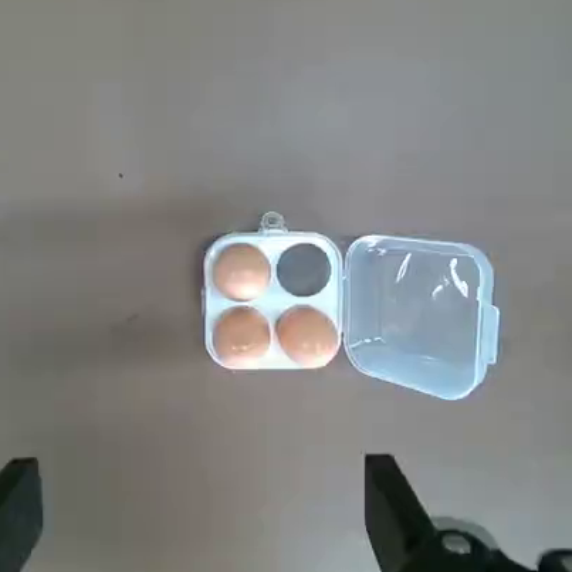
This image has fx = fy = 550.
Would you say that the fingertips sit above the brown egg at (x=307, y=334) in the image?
no

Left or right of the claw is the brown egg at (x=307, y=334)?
right

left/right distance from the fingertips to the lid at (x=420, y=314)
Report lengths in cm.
right by 13.7cm

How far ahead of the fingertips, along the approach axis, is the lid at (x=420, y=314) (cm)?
23.2cm

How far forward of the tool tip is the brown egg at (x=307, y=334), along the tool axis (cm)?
24.2cm

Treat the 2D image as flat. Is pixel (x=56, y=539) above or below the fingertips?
below

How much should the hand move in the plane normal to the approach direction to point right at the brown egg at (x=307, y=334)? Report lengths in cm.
right by 5.8cm, then down by 2.3cm

